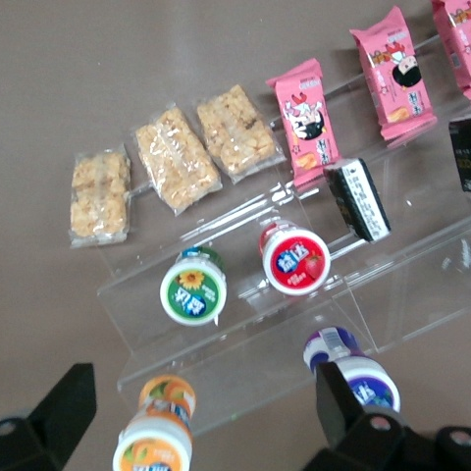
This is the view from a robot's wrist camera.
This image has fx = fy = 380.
(1) In this wrist-cam shot, is the green gum @ x=194, y=286 on the left or the right side of the fingers?
Solution: The lateral correction needed for the green gum @ x=194, y=286 is to the left.
(2) Must the jaws be moved left so they line up with the blue-lidded jar @ x=361, y=379?
Solution: no
(3) How far is the green gum @ x=194, y=286 from where the picture was taken, in metres?
Solution: Looking through the camera, the green gum @ x=194, y=286 is about 0.313 m away.
(4) i need the depth for the blue-lidded jar @ x=361, y=379
(in metres)
Solution: The range from the camera to the blue-lidded jar @ x=361, y=379 is 0.262 m.
